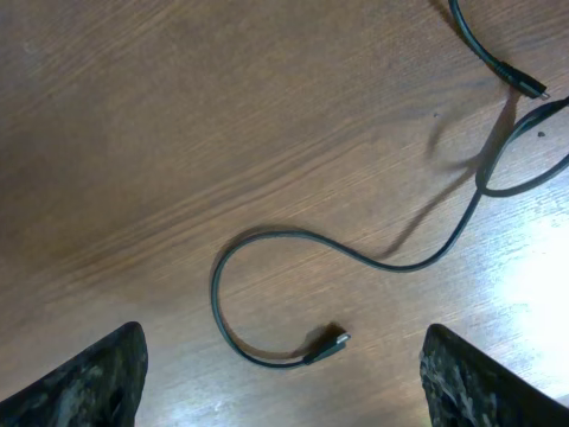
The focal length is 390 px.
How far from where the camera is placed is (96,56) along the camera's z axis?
341 millimetres

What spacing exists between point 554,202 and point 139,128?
36.7 cm

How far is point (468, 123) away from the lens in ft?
1.035

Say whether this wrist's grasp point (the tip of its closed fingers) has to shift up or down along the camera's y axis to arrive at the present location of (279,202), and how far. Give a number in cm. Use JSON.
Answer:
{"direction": "up", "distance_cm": 4.5}

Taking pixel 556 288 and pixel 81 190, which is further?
pixel 81 190

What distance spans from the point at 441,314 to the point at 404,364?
6.2cm

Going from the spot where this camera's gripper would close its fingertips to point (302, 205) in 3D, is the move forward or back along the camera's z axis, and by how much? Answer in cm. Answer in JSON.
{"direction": "forward", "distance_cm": 25.4}

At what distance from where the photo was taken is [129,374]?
93 mm

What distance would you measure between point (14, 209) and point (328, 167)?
32.0cm

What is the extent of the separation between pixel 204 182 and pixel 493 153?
0.824 feet

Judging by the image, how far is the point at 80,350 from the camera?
418mm

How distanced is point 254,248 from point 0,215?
26.8 cm

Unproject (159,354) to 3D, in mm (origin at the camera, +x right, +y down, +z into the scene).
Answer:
(-133, 149, 406)

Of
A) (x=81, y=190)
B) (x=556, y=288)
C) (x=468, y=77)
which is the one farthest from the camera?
(x=81, y=190)

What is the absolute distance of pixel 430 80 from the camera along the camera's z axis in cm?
31.1

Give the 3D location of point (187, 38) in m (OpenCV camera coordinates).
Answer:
(-0.083, -0.150, 0.328)

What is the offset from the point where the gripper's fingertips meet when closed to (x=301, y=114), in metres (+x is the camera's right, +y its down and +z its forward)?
(0.015, -0.120, 0.236)

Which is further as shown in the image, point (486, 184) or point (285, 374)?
point (285, 374)

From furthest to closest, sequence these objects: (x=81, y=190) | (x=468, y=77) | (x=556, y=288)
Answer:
(x=81, y=190), (x=556, y=288), (x=468, y=77)

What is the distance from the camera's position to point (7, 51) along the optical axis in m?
0.351

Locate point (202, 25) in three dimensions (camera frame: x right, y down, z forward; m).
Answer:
(-0.070, -0.159, 0.324)

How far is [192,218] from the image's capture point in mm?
365

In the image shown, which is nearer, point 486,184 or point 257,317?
point 486,184

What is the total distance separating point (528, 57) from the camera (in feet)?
0.980

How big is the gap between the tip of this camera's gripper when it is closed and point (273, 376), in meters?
0.328

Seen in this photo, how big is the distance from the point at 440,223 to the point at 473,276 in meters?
0.059

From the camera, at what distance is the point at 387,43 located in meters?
0.309
